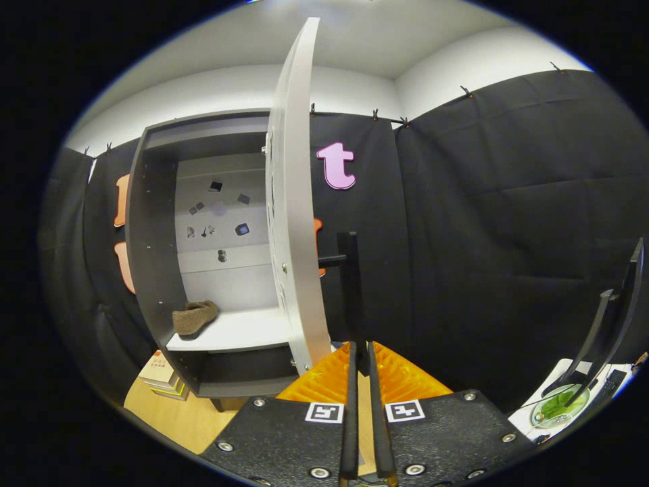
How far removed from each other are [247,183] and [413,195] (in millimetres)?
778

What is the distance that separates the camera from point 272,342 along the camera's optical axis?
1.408ft

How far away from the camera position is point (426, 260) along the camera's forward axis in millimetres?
981

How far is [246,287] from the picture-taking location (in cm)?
67.9

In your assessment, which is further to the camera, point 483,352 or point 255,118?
point 483,352

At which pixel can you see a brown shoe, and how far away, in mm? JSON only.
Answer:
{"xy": [194, 316], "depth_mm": 444}

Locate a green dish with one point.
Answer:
(557, 404)

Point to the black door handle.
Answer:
(348, 270)

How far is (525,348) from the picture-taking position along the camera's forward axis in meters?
0.480

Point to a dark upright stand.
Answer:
[614,318]

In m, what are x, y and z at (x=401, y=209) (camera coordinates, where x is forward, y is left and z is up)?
(1.037, -0.378, 0.198)

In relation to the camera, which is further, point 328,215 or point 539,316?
point 328,215

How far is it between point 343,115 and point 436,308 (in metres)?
1.245

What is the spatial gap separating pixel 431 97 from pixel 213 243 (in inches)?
54.41

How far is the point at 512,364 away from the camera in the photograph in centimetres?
51.5

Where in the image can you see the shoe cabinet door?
(290, 203)

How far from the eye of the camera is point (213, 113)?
38.2 cm

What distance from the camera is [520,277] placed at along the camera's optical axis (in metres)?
0.553

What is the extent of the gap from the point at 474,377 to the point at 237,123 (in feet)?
4.613

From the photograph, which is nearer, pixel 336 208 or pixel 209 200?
pixel 209 200

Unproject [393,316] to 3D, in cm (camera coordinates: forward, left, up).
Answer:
(100.8, -33.7, -41.6)

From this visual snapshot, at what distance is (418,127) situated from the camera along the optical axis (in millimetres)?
936
